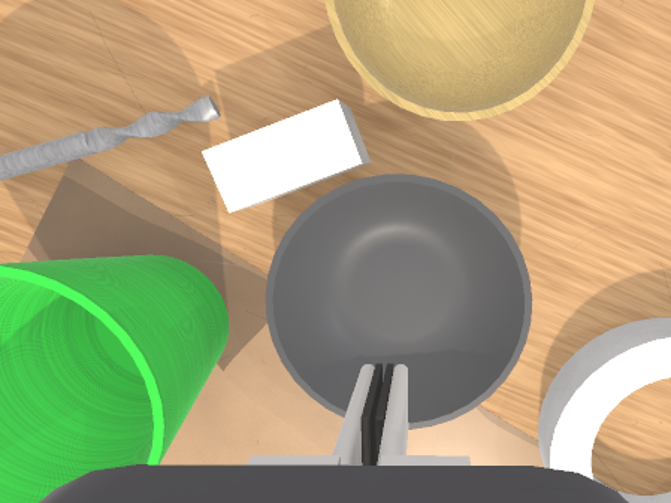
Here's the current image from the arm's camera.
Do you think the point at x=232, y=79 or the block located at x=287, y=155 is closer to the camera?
The block located at x=287, y=155.
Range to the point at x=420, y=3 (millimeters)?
200 mm.
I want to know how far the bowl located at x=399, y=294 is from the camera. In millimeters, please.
222 mm.
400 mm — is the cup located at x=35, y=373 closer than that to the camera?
Yes.
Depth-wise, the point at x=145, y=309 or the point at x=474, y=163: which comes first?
The point at x=145, y=309.
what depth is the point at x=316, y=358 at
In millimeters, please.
220 mm.
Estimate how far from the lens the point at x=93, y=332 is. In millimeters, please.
249 mm.
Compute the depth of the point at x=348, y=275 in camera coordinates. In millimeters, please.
225 mm.
